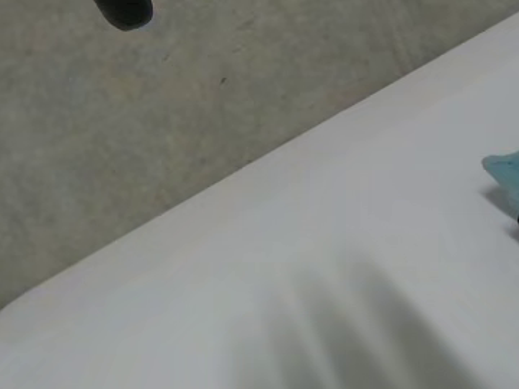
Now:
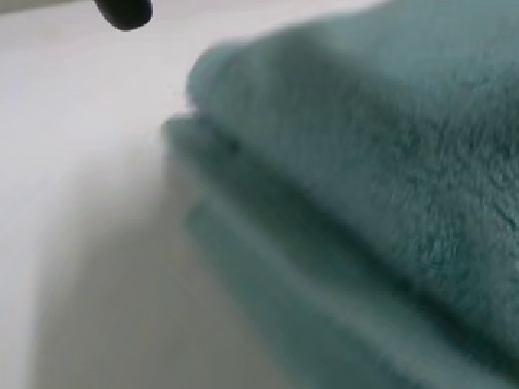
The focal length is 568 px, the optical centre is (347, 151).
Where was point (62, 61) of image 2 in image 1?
[334, 180]
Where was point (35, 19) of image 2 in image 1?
[279, 158]
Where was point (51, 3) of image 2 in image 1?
[281, 143]
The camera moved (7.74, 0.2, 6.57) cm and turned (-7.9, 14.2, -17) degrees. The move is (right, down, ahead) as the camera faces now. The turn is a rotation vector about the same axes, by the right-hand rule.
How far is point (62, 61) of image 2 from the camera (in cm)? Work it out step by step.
Match in image 1: (334, 180)
Lens distortion: small
Without the rotation = (334, 180) rotated by (7.9, -14.2, 17) degrees = (195, 75)
Disparity in x = 195 - 62 = 133 px
Pixels from centre = 195 - 347 = -152 px
Depth = (focal length * move right - pixels from centre * move ahead) / disparity = (568 * 7.74 - (-152) * 6.57) / 133 = (4396.32 - (-998.64)) / 133 = 5394.96 / 133 = 40.6 cm
